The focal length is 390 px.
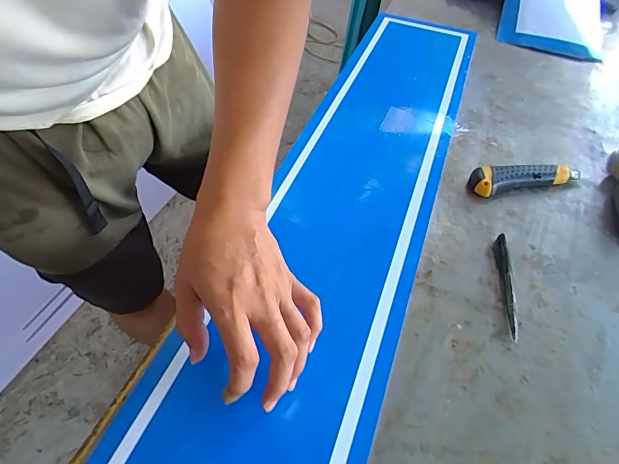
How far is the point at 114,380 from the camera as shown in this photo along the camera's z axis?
107.9 centimetres

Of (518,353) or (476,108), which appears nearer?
(518,353)

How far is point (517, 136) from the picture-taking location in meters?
0.558

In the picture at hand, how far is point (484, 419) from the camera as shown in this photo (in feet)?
1.058

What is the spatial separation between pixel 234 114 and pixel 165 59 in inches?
10.42

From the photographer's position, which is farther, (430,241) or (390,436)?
(430,241)

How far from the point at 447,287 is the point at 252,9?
0.316 meters

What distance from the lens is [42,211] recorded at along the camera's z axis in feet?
1.532

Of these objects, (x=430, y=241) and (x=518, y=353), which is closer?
(x=518, y=353)

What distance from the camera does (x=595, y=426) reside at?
318 millimetres

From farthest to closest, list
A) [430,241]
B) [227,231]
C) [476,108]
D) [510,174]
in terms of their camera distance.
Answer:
[476,108]
[510,174]
[430,241]
[227,231]

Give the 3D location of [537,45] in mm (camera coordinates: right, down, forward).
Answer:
(443, -361, 721)

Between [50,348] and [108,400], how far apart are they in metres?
0.236

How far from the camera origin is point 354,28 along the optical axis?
4.730ft

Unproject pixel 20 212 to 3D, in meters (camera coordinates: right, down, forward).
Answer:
(-0.320, -0.022, 0.451)

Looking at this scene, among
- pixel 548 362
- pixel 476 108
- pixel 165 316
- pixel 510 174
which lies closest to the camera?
pixel 548 362

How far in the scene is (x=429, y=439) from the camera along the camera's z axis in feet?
1.031

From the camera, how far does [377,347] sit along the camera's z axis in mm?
357

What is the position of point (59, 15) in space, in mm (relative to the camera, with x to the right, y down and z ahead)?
(-170, -148, 276)

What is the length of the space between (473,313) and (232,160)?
0.913 ft

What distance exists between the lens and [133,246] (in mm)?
641

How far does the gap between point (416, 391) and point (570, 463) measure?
0.436ft

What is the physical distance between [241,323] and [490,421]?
9.00 inches
